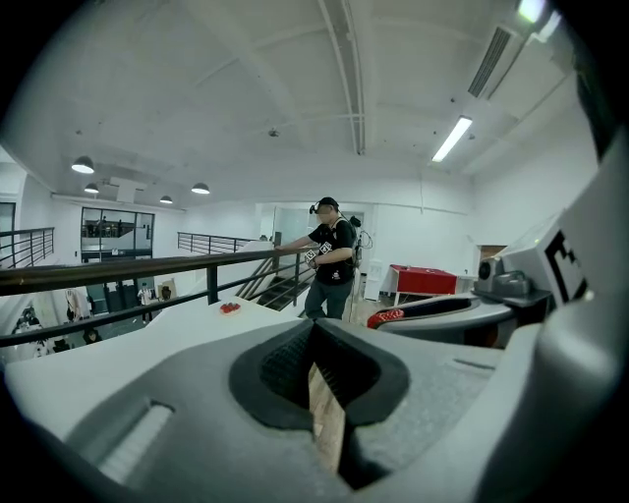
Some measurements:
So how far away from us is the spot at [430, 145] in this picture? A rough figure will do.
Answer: about 2.2 m
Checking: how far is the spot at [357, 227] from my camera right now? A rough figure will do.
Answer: about 1.3 m
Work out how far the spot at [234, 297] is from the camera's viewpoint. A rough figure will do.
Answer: about 0.8 m
